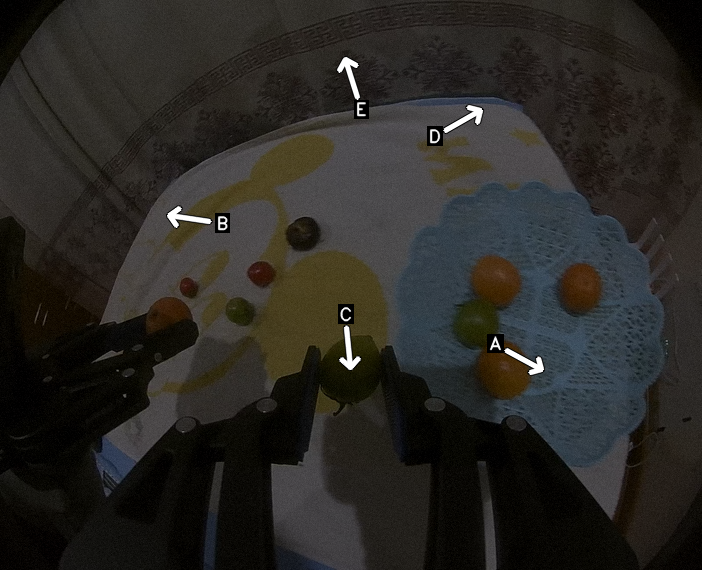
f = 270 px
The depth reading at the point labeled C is 109 mm.
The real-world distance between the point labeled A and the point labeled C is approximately 156 mm.
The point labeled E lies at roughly 343 mm from the camera.
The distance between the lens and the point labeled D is 303 mm.
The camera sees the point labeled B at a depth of 441 mm.
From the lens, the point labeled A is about 158 mm away.
